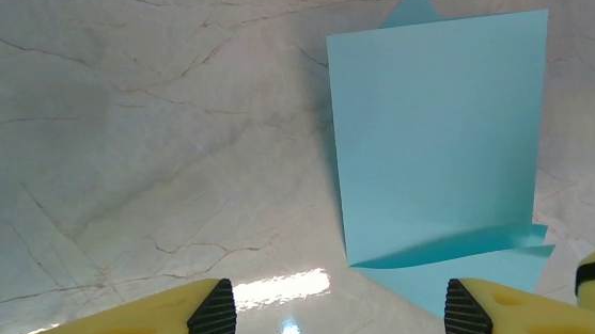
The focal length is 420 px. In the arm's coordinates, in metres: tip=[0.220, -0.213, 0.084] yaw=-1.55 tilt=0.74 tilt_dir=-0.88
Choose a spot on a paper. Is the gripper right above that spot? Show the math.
Paper: pixel (438, 129)
Spot straight below the gripper: (225, 237)
Offset right in the image ≈ 0.082 m
Offset up in the image ≈ 0.037 m
Image right, in the arm's axes = (cos(yaw), sin(yaw)) = (cos(-1.55), sin(-1.55)) = (0.021, -1.000)
Image up, in the arm's axes = (-sin(yaw), cos(yaw)) = (1.000, 0.021)
Move = offset right · image right + offset up · image up = 0.082 · (0.021, -1.000) + 0.037 · (1.000, 0.021) = (0.039, -0.081) m
Goal = tip + move = (0.220, -0.213) + (0.039, -0.081) = (0.259, -0.294) m
Length of the move = √(0.039² + (-0.081)²) = 0.090 m
Lined up (within 0.02 m)? 0.090 ≥ 0.02, so no
